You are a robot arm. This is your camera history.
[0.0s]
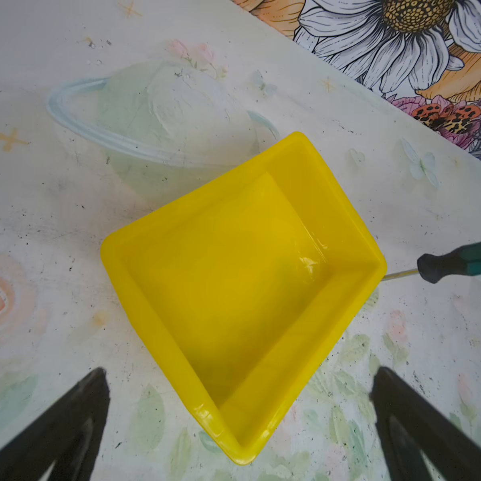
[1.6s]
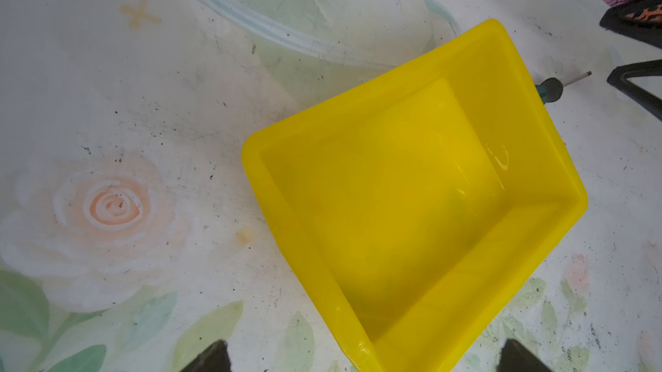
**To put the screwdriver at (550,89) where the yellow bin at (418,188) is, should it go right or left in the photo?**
Left.

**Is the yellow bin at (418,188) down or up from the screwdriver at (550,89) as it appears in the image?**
Down.

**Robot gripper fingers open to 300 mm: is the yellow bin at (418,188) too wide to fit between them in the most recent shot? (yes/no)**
No.

